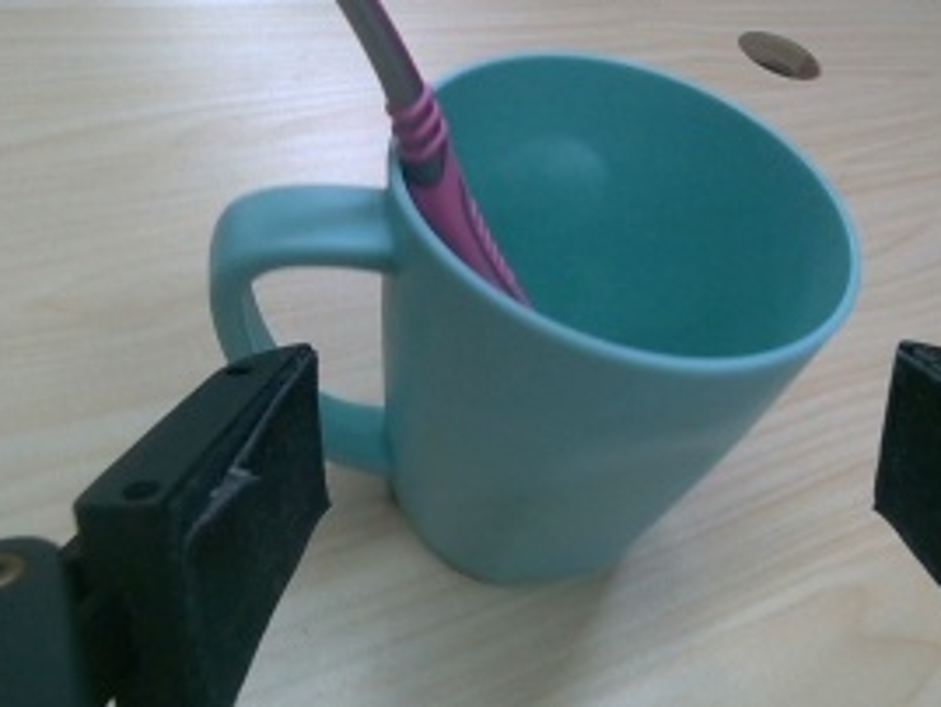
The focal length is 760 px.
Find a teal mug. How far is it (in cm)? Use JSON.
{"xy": [571, 400], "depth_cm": 11.8}
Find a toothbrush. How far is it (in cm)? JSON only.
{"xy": [428, 166], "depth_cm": 12.2}
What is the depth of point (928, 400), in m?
0.086
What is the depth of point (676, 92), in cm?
16.6
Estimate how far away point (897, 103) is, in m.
0.422
